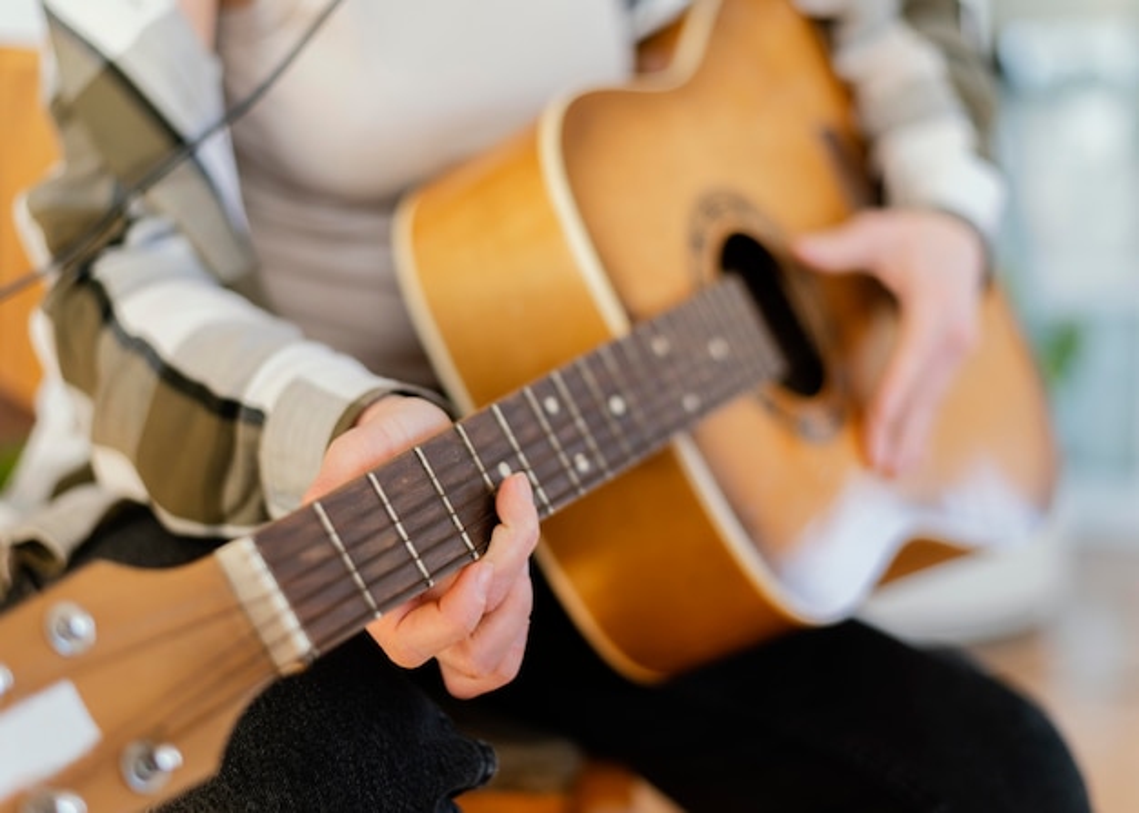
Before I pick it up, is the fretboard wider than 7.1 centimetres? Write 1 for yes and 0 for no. 0
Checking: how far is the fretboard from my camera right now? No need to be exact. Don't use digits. seventy-three centimetres
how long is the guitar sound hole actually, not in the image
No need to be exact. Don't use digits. ten centimetres
